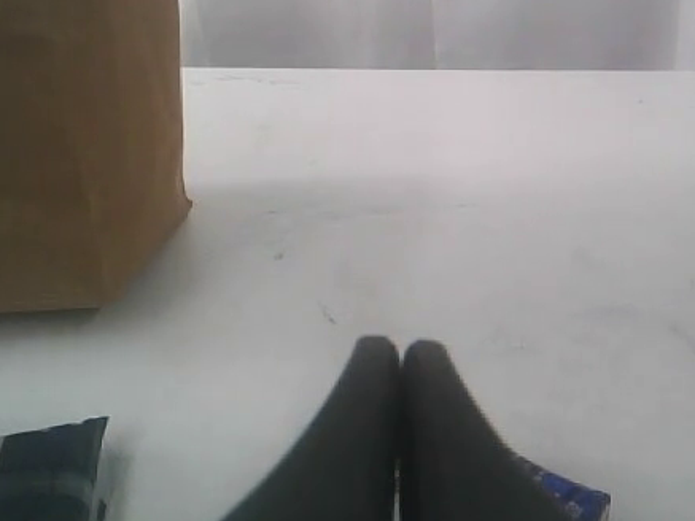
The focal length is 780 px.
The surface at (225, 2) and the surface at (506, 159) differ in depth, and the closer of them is the surface at (506, 159).
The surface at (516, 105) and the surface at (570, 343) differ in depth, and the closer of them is the surface at (570, 343).
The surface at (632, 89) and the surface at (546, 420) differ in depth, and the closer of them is the surface at (546, 420).
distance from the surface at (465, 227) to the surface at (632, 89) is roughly 26.2 cm
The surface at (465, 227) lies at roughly 48.6 cm from the camera.
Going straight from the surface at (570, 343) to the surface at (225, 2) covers 53.8 cm.
